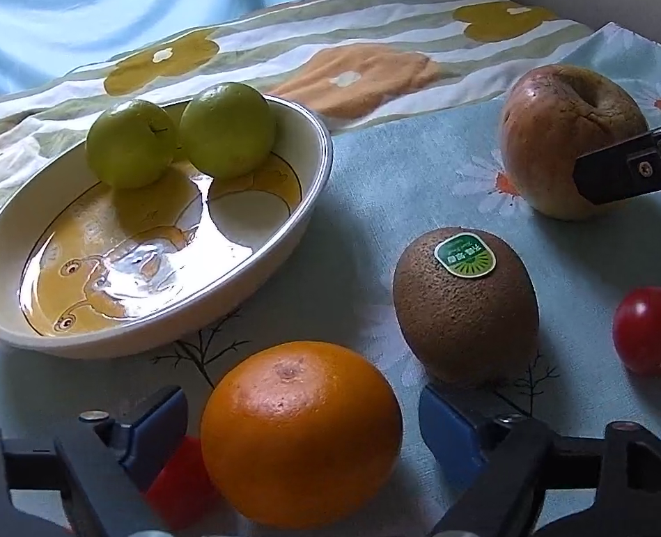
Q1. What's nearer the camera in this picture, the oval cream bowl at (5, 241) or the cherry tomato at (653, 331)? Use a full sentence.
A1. Between the cherry tomato at (653, 331) and the oval cream bowl at (5, 241), the nearer to the camera turns out to be the cherry tomato.

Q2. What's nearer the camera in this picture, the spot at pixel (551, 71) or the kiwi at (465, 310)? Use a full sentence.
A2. Between the kiwi at (465, 310) and the spot at pixel (551, 71), the nearer to the camera turns out to be the kiwi at (465, 310).

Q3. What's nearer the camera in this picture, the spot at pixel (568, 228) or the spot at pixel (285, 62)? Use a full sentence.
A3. Between the spot at pixel (285, 62) and the spot at pixel (568, 228), the nearer to the camera turns out to be the spot at pixel (568, 228).

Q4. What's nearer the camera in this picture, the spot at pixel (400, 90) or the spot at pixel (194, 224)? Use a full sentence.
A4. Between the spot at pixel (194, 224) and the spot at pixel (400, 90), the nearer to the camera turns out to be the spot at pixel (194, 224).

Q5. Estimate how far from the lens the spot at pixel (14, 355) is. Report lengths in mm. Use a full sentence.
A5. The distance between the camera and the spot at pixel (14, 355) comes out to 221 millimetres.

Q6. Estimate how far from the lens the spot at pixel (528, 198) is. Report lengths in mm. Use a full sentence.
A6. The distance from the camera to the spot at pixel (528, 198) is 221 millimetres.

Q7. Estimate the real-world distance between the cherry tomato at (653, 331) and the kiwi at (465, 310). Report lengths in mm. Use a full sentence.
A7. Measured point to point, the cherry tomato at (653, 331) and the kiwi at (465, 310) are 68 millimetres apart.

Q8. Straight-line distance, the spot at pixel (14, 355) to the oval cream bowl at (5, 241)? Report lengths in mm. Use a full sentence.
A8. The estimated distance from the oval cream bowl at (5, 241) to the spot at pixel (14, 355) is 71 millimetres.

